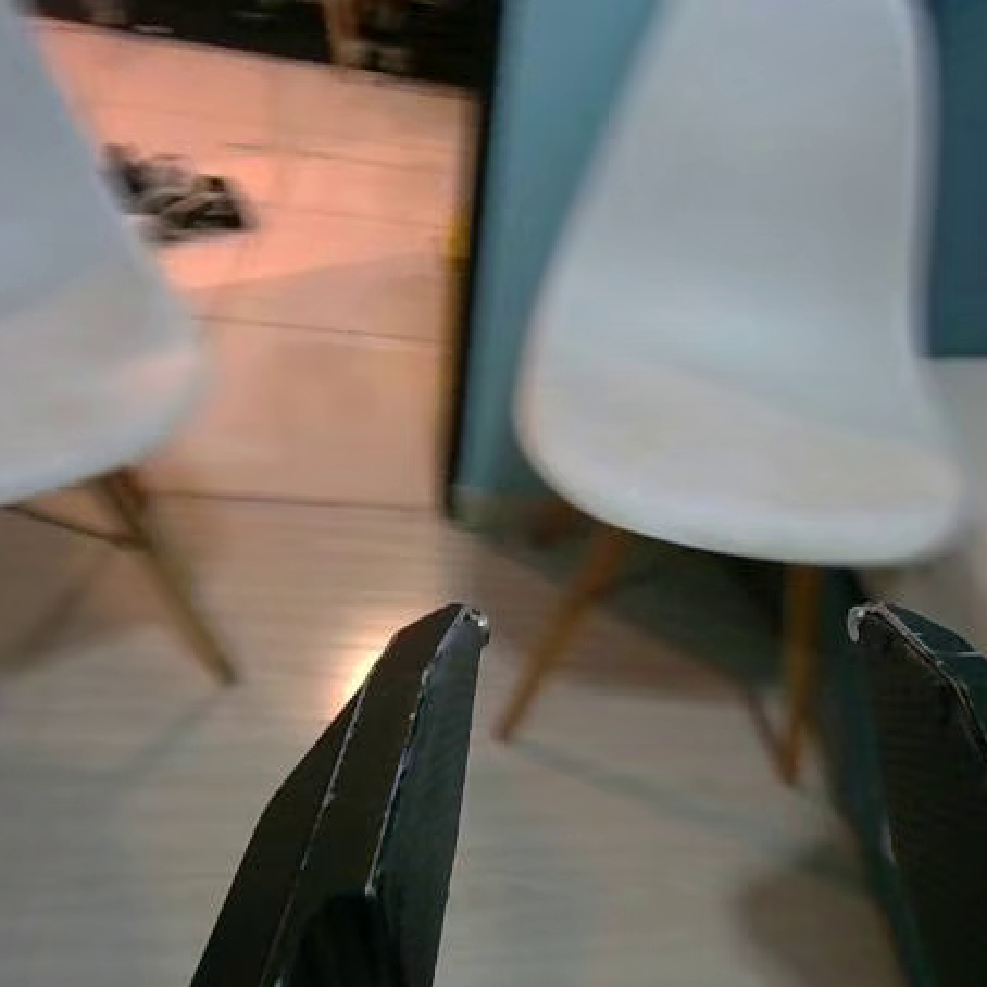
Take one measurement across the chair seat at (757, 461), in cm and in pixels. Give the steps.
True size ~ 41.4 cm
Opposite edges: (521, 434), (962, 486)
Size in pixels = sqrt((962 - 521)**2 + (486 - 434)**2) = 444 px
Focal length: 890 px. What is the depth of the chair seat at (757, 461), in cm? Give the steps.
Distance = focal length * true size / size in pixels = 890 * 41.4 / 444 = 83.0 cm
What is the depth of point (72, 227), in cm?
85.4
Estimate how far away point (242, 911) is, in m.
0.068
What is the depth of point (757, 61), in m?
0.865
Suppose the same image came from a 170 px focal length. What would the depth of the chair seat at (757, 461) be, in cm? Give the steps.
Distance = focal length * true size / size in pixels = 170 * 41.4 / 444 = 15.9 cm
